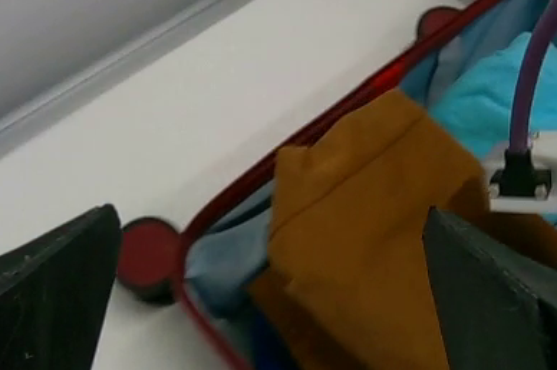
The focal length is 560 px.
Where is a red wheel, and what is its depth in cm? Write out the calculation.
Location: (147, 255)
Endpoints: (144, 299), (156, 217)
Size in pixels = sqrt((156 - 144)**2 + (299 - 217)**2) = 83 px
Real size ~ 5.5 cm
Depth = focal length * real size / size in pixels = 560 * 5.5 / 83 = 37.1 cm
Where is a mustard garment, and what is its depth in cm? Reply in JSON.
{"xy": [362, 224], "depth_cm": 27.0}
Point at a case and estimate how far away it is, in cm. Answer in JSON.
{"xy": [457, 55], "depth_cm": 44.3}
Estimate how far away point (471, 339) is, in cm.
11.2
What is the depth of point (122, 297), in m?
0.410
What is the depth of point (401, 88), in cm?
41.1
